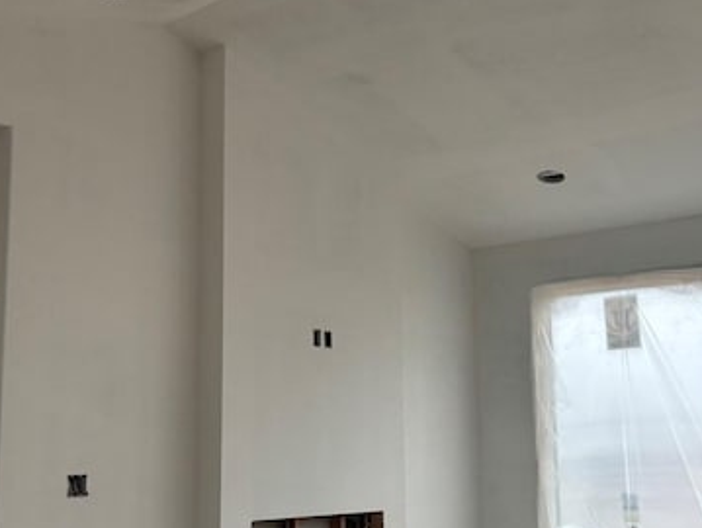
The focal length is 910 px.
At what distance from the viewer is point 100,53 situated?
453 cm

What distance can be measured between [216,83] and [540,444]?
11.6ft

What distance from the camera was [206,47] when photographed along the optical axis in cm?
505

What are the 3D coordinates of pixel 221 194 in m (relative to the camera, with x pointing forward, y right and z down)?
(4.84, -0.69, -0.37)

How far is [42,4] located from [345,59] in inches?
65.1

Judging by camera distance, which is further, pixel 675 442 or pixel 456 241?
pixel 456 241

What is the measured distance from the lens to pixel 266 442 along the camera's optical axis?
4841 millimetres

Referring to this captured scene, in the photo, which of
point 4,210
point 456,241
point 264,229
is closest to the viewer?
point 4,210

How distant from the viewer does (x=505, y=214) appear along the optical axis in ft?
21.8

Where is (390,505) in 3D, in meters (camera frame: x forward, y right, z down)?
(5.66, 0.24, 1.50)

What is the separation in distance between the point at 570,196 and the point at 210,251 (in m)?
2.65

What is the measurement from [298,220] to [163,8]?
144cm

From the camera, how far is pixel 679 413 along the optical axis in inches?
240

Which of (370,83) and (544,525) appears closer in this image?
(370,83)

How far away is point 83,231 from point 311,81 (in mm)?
1675

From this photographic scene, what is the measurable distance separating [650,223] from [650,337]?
792 mm

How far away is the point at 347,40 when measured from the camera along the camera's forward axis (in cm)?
477

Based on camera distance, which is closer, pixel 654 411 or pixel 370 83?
pixel 370 83

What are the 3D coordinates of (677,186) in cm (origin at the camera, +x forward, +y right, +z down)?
(595, 202, -47)

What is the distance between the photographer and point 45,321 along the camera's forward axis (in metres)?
4.05

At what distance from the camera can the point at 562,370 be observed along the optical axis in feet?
21.8

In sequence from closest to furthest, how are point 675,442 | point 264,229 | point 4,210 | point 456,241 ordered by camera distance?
point 4,210 → point 264,229 → point 675,442 → point 456,241

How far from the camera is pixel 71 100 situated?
4.35 meters
